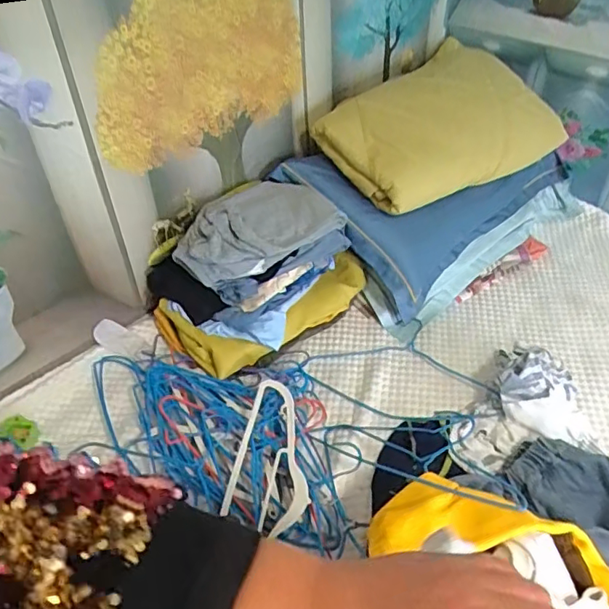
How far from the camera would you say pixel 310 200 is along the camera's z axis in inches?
45.59

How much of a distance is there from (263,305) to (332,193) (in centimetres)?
29.1

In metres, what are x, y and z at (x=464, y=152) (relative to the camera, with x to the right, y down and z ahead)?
(0.358, -0.340, 1.213)

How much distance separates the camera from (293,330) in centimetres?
115.3

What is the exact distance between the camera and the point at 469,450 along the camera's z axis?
3.266 feet

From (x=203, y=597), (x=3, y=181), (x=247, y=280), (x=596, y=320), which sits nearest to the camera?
(x=203, y=597)

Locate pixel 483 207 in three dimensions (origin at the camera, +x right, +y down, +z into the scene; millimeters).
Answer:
(414, -224, 1256)

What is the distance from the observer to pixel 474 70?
1.218 meters

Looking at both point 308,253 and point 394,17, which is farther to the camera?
point 394,17

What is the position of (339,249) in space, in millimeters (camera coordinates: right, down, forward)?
(76, -121, 1193)

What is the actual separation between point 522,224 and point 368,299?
0.470 metres

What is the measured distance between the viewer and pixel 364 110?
3.676ft

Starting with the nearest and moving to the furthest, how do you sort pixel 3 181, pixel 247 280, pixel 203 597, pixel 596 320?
pixel 203 597, pixel 3 181, pixel 247 280, pixel 596 320

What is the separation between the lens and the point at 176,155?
1138mm

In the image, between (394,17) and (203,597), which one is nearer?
(203,597)

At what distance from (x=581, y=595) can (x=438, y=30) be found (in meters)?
1.314

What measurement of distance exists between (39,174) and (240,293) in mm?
436

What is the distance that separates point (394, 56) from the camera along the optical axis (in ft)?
4.528

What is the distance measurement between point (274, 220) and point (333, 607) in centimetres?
93.6

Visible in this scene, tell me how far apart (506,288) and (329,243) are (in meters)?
0.478

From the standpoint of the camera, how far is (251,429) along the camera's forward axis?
978 mm

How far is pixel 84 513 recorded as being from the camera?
28.1cm

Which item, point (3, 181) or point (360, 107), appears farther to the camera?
point (360, 107)
